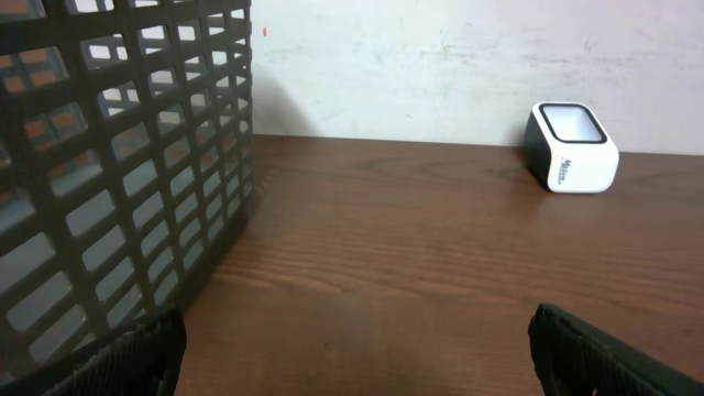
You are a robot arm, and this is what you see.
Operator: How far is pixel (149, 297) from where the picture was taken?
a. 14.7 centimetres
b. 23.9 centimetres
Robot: b
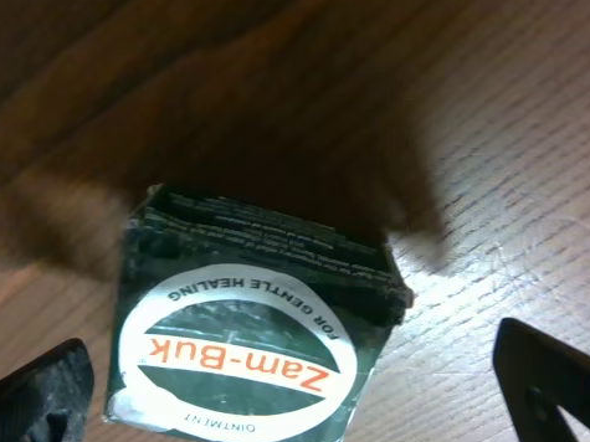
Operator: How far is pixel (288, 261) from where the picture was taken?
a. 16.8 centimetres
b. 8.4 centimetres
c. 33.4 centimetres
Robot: b
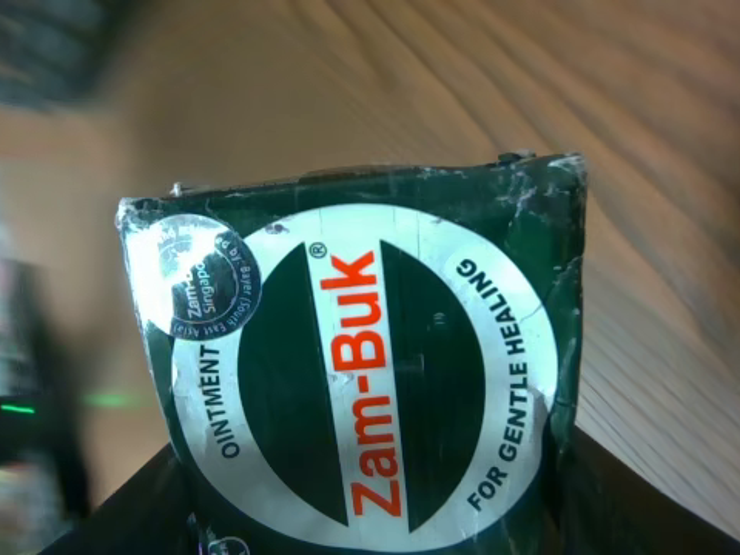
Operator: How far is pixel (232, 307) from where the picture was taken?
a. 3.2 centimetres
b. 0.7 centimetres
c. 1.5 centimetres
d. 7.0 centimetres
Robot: d
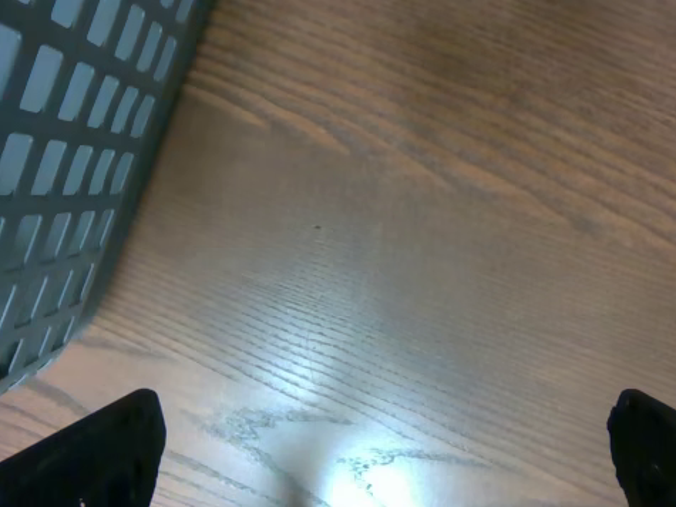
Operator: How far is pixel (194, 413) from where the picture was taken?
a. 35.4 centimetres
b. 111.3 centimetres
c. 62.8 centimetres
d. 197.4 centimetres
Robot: a
